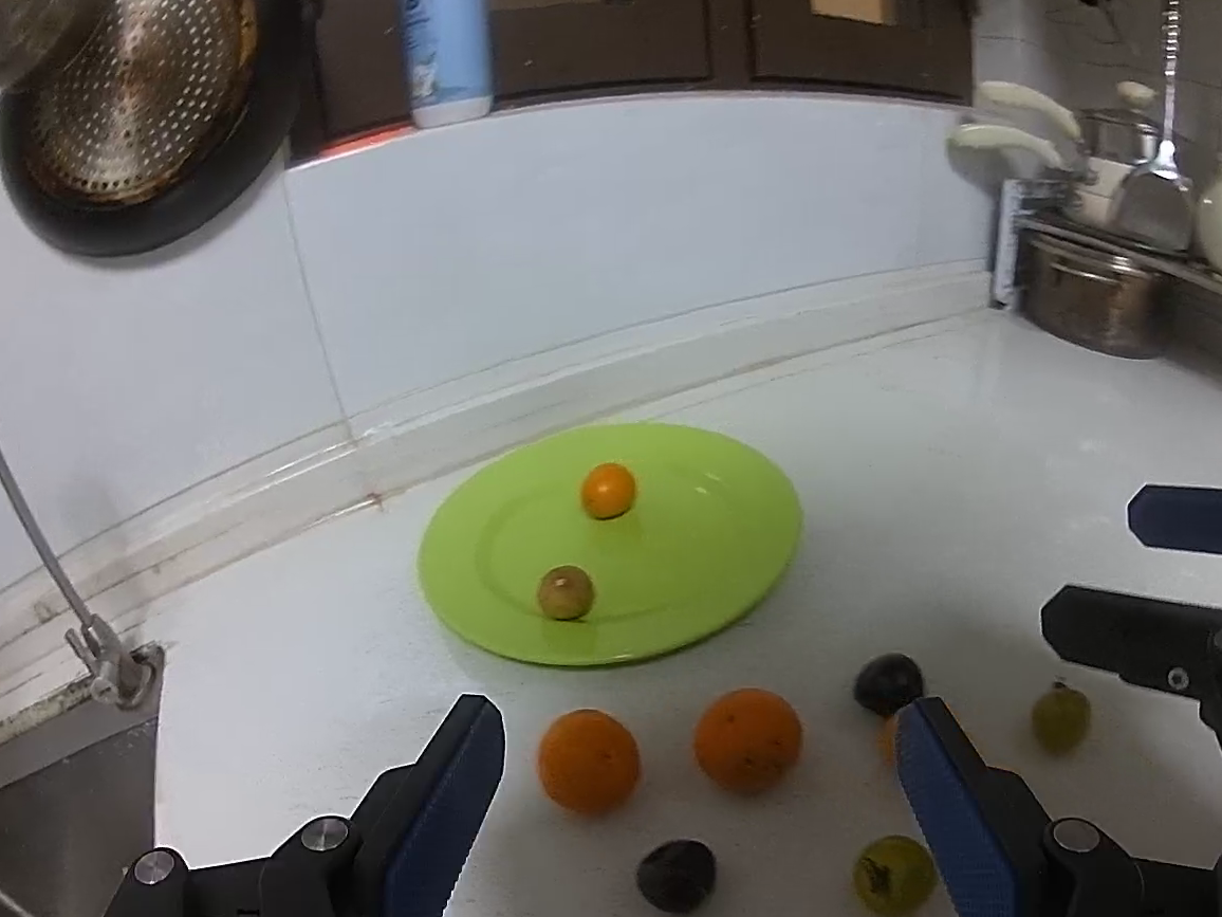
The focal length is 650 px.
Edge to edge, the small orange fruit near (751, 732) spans 40 mm.
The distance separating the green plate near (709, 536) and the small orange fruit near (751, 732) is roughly 153 mm.
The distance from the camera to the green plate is 361 mm.
